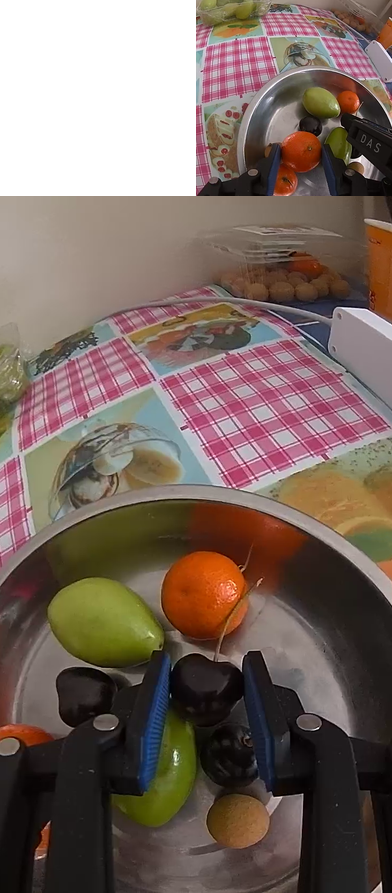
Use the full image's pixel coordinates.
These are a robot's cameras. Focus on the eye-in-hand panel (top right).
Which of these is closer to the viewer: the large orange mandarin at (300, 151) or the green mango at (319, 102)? large orange mandarin
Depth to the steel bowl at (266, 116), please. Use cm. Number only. 15.8
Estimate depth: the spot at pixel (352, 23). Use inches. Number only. 14.6
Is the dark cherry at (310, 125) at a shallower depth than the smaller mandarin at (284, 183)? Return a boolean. False
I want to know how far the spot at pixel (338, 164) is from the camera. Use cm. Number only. 7.9
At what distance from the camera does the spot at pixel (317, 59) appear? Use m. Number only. 0.247
